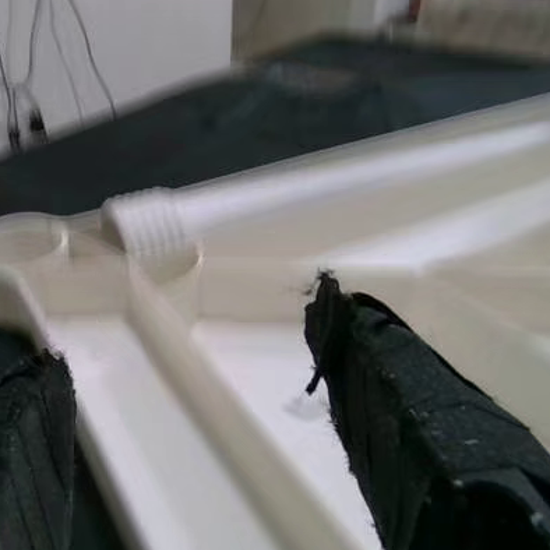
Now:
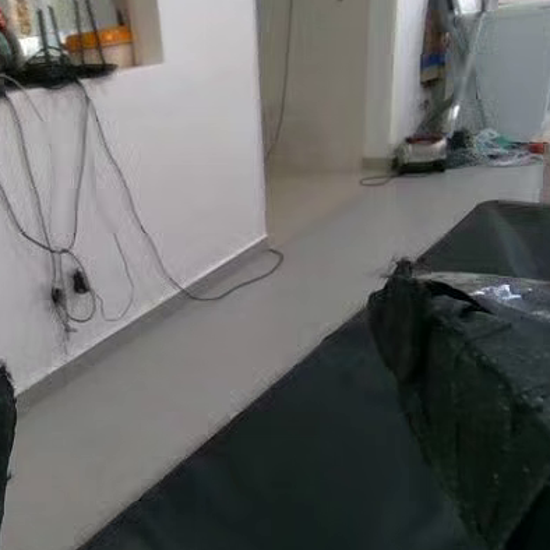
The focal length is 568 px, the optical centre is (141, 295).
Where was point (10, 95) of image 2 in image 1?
out of view
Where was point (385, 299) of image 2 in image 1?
on the gripper
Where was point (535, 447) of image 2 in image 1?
on the gripper
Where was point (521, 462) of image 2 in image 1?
on the gripper
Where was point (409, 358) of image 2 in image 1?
on the gripper
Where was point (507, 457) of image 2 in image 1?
on the gripper
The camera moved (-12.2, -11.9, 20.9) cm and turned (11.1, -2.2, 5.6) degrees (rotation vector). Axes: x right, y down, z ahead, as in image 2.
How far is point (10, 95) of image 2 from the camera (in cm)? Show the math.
In image 1: out of view, so can't triangulate
Depth by eye ≈ 132.8 cm
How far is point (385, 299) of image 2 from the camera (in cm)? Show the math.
In image 1: it moves with the camera, so can't triangulate
Depth by eye ≈ 10.3 cm
